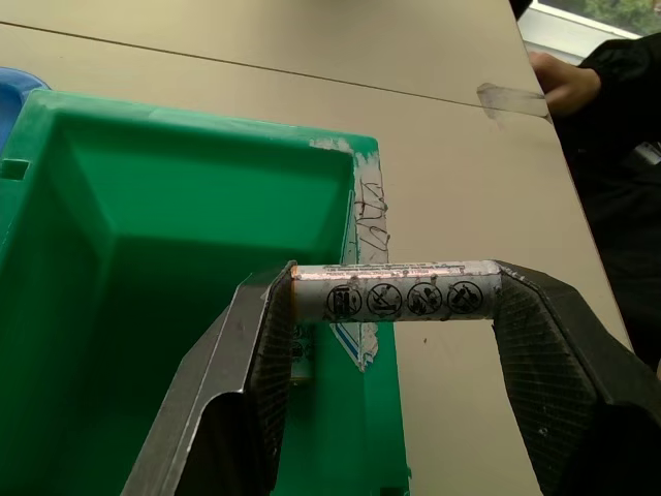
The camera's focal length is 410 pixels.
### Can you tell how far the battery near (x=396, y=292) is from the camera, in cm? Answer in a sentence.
The range from the camera to the battery near (x=396, y=292) is 9.3 centimetres.

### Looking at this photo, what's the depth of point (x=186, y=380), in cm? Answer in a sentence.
Point (x=186, y=380) is at a depth of 6.2 centimetres.

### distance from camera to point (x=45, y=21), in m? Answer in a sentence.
The depth of point (x=45, y=21) is 0.238 metres.

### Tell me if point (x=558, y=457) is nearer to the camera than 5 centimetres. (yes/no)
No.

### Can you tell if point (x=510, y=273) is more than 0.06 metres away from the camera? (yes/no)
Yes.

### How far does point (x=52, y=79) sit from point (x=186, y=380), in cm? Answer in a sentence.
From point (x=186, y=380) to point (x=52, y=79) it is 23.4 centimetres.

